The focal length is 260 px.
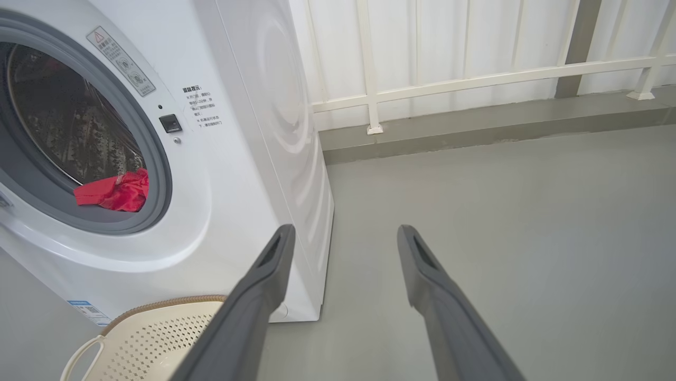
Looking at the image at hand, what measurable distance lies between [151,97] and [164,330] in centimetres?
47.8

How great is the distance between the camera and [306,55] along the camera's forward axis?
1022mm

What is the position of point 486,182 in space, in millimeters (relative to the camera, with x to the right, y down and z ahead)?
(469, -18, 826)

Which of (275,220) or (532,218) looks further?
(532,218)

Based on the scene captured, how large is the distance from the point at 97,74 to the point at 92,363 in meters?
0.493

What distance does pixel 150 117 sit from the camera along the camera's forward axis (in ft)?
1.048

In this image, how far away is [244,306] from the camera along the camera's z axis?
2.64 inches

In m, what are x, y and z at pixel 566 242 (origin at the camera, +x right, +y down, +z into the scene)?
(0.526, 0.125, 0.589)

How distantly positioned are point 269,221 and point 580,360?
21.50 inches

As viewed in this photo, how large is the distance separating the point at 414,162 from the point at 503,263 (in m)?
0.516

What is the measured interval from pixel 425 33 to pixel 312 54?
43.8 cm

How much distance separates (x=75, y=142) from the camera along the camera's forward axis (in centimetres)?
51.2

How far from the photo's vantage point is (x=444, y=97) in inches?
46.10

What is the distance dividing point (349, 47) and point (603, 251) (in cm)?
98.4

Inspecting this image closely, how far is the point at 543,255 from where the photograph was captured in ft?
1.884

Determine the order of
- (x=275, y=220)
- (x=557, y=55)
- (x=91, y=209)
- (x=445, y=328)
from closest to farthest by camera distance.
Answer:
1. (x=445, y=328)
2. (x=275, y=220)
3. (x=91, y=209)
4. (x=557, y=55)

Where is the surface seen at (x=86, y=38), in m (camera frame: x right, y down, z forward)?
(-0.278, -0.164, 0.270)

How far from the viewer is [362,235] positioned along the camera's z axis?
0.740 m

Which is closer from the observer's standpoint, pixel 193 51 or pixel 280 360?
pixel 193 51

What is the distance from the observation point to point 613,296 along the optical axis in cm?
47.0

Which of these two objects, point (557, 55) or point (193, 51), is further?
point (557, 55)

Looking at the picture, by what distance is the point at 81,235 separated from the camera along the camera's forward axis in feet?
1.473

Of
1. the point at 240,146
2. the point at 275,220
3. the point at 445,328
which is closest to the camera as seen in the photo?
the point at 445,328
